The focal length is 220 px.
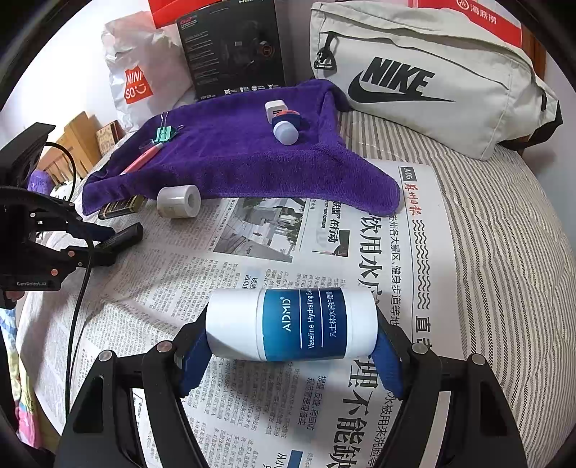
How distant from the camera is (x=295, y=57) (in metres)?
0.353

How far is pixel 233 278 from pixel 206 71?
0.454 m

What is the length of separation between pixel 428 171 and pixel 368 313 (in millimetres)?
160

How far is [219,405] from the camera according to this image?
3.62 inches

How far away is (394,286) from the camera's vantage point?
0.124 m

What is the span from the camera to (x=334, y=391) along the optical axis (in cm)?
9.3

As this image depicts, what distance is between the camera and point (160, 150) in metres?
0.274

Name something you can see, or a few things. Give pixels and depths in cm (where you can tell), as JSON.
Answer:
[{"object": "black box", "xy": [230, 50]}, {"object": "white sack", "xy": [138, 85], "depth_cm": 28.0}, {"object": "pale bag", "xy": [432, 83], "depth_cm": 16.9}, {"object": "white bottle", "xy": [291, 324], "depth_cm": 8.6}]

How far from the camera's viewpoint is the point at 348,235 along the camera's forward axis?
15.1cm

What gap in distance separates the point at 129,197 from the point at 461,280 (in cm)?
32.5

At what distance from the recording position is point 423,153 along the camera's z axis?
0.209 meters

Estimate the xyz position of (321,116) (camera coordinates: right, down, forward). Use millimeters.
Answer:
(32, -147, 222)

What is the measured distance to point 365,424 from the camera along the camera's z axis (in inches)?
3.15

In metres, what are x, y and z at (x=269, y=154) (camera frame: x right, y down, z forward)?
(-0.018, -0.067, 0.156)

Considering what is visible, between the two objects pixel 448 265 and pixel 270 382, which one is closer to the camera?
pixel 270 382

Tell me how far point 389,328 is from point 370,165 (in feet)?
0.365

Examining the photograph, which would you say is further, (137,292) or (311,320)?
(137,292)

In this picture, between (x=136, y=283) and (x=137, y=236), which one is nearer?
(x=136, y=283)
